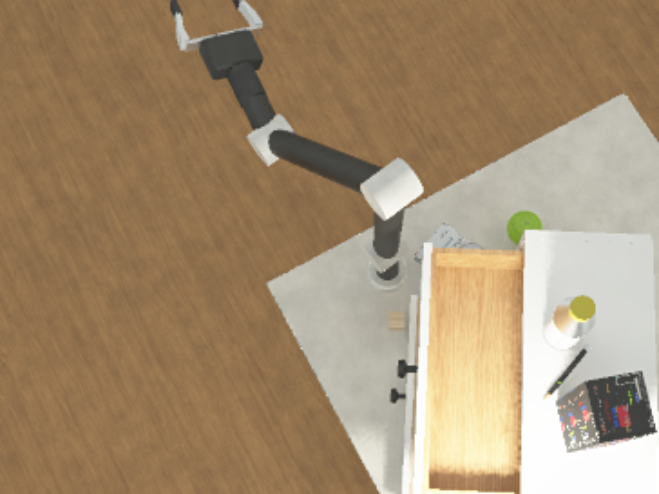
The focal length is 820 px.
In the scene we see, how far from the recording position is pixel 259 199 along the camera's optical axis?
2564 millimetres

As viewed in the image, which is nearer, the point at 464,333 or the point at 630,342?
the point at 630,342

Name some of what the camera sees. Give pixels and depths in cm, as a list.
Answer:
- box [605,413]: 85.5 cm
- bottle [569,323]: 95.7 cm

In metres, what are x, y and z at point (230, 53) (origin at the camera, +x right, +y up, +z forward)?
(-0.155, 0.306, 1.339)

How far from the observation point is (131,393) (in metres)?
2.415

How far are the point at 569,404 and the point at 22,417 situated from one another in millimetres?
1904

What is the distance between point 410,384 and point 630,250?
0.460 meters

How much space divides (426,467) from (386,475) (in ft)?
1.272

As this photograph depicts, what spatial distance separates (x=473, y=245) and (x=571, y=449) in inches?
19.45

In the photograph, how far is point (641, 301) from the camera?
107.5 cm

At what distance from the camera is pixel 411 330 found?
1.411 metres

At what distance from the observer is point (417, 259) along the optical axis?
153.2 centimetres

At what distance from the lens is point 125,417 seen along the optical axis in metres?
2.395

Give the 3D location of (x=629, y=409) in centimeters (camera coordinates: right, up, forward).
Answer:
(32.5, -17.6, 85.4)

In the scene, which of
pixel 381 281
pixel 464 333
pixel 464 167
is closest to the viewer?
pixel 464 333

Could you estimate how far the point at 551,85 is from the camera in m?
2.594

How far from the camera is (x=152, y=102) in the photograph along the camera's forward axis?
8.855 feet
